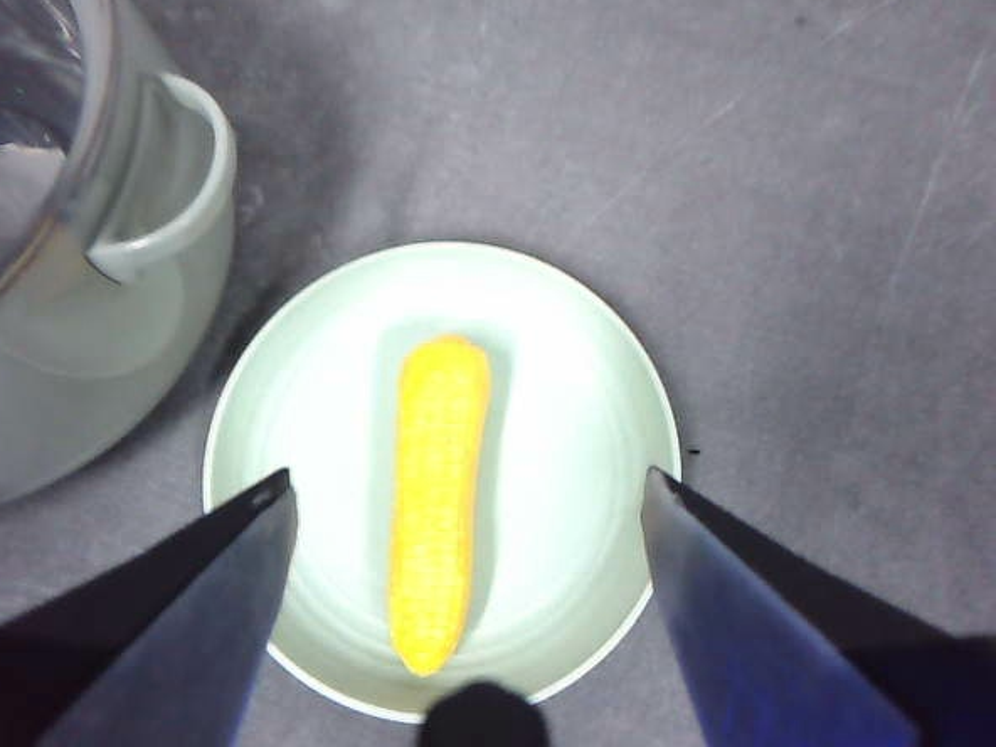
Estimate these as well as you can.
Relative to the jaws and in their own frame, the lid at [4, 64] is 8.3 inches left, 2.5 inches up and 9.9 inches forward.
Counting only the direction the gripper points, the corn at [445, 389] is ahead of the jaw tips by 6.7 inches.
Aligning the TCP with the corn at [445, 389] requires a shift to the left.
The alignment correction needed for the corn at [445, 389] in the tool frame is 0.4 inches left and 2.4 inches down.
